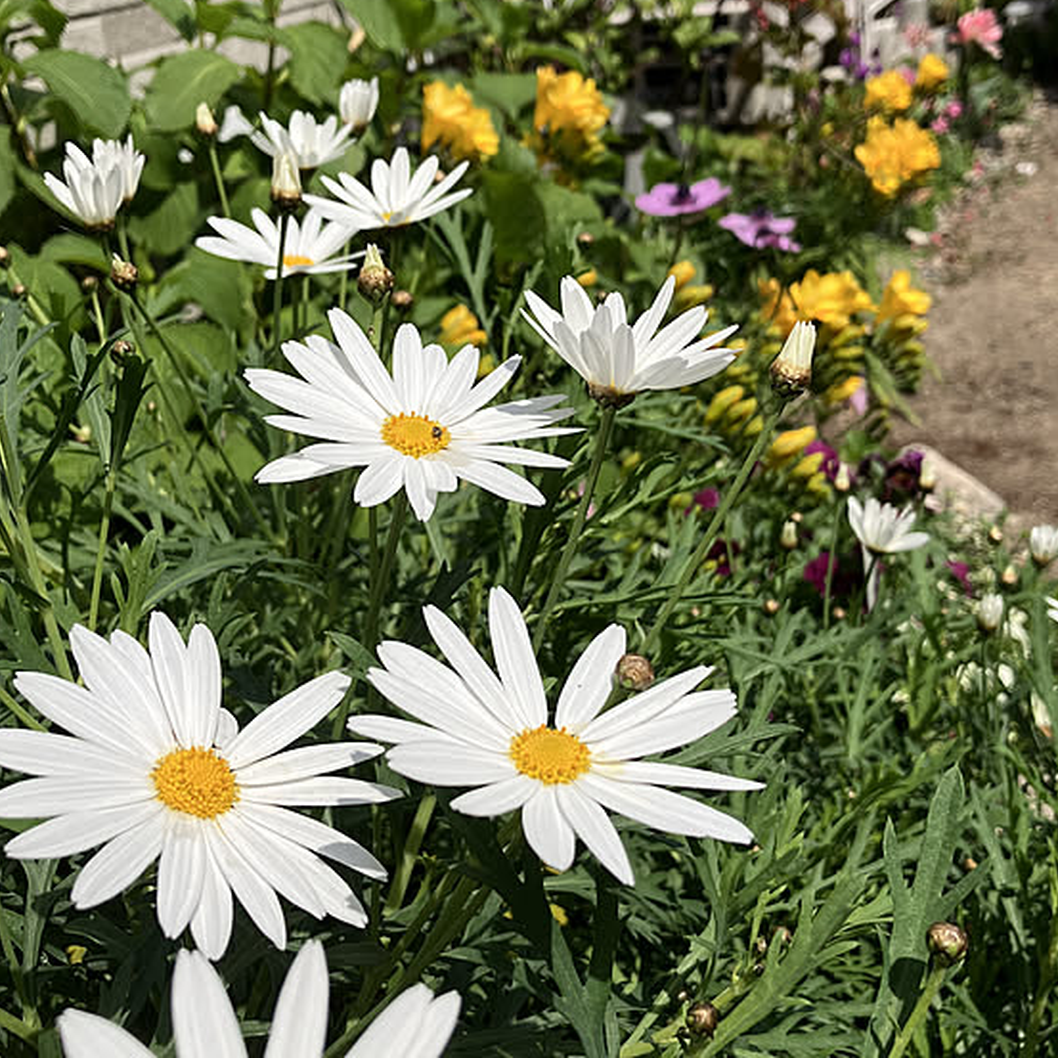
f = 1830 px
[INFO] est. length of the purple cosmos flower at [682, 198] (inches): 2.3
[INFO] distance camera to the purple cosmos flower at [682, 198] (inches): 43.7
